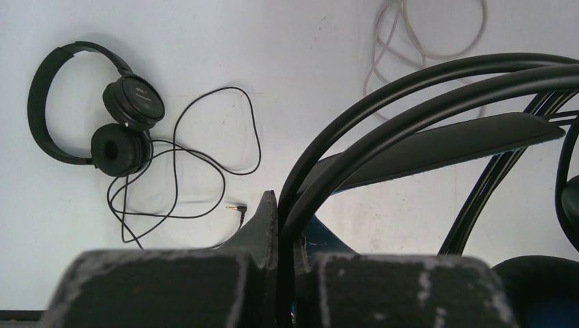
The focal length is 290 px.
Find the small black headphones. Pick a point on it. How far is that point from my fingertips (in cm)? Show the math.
Where the fingertips would meet: at (286, 199), depth ≈ 14.9 cm
Small black headphones: at (121, 145), depth ≈ 35.8 cm
Ahead = object depth − fingertip depth = 35.8 − 14.9 = 20.9 cm
Right of the fingertips ≈ -20.6 cm
Down from the fingertips ≈ -4.2 cm
Total distance = √(ahead² + right² + down²) = √(20.9² + (-20.6)² + (-4.2)²) = 29.6 cm
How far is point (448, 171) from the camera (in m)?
0.418
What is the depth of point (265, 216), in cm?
10.8
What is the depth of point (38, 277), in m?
0.403
